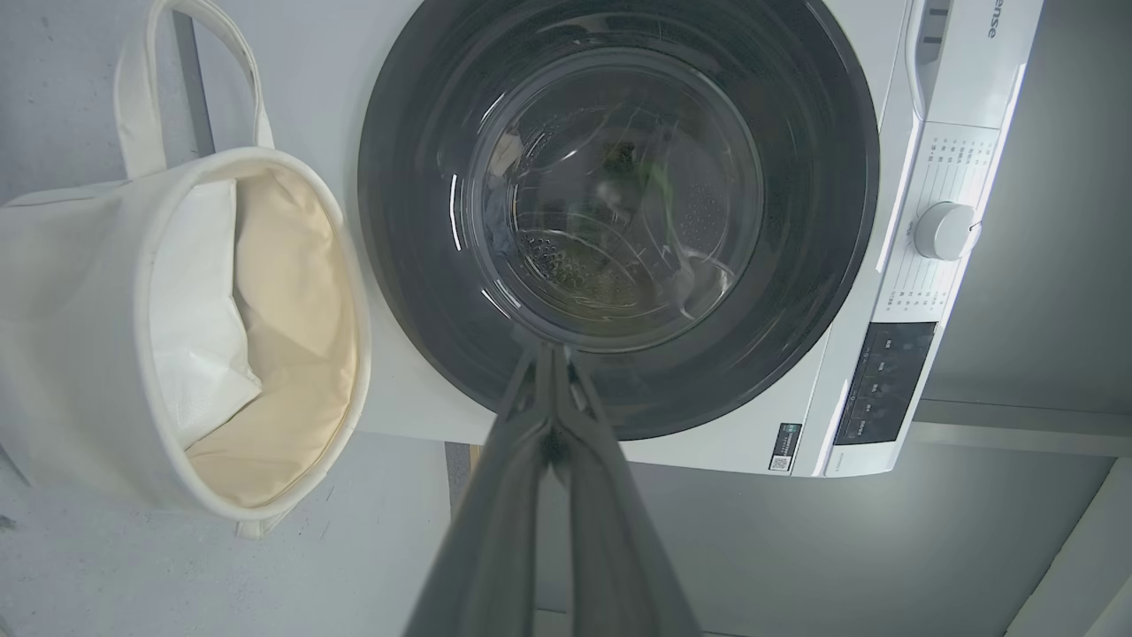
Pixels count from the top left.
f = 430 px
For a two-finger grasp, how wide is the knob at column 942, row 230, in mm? ~56 mm
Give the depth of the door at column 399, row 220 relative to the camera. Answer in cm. ~42.2 cm
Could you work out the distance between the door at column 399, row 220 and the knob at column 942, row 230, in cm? ~54.7 cm
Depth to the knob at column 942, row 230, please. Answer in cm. ~42.0 cm
